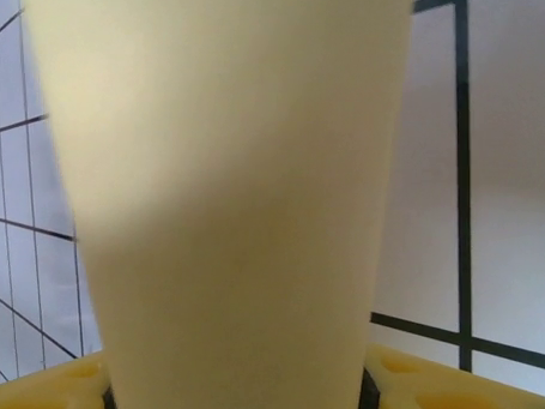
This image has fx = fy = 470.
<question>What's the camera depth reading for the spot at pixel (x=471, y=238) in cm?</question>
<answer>14.1</answer>
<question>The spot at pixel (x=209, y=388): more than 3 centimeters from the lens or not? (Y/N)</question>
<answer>Y</answer>
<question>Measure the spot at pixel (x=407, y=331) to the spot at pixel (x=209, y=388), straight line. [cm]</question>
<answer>11.2</answer>
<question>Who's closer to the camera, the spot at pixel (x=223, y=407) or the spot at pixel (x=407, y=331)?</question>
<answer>spot at pixel (x=223, y=407)</answer>
